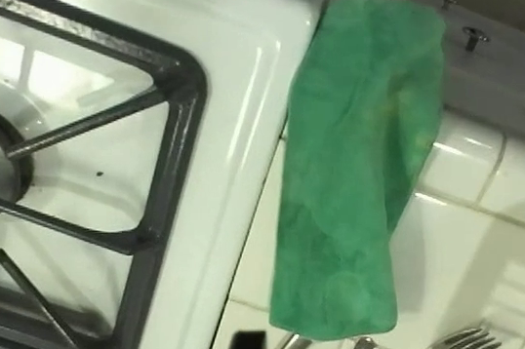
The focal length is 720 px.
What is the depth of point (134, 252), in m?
0.44
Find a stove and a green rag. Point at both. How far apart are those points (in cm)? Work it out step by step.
Stove: pixel (6, 114), depth ~ 44.6 cm
Green rag: pixel (366, 93), depth ~ 38.0 cm
Offset across the image ~ 22.1 cm
Depth offset = 44.6 - 38.0 = 6.6 cm
Distance = sqrt(offset across the image**2 + depth offset**2) = sqrt(22.1**2 + 6.6**2) = 23.1 cm
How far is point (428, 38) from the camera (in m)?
0.38
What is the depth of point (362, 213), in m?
0.40
